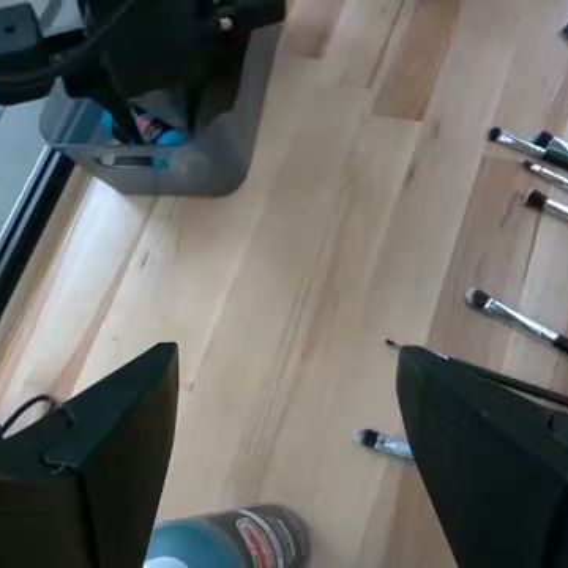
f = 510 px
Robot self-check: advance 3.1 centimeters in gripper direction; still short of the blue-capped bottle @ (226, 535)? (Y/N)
Y.
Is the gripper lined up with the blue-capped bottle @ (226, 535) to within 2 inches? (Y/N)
N.
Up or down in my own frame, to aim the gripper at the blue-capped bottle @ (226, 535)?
Down.
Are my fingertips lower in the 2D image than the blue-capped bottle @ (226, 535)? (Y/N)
N.
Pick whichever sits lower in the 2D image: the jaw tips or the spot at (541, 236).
The jaw tips.
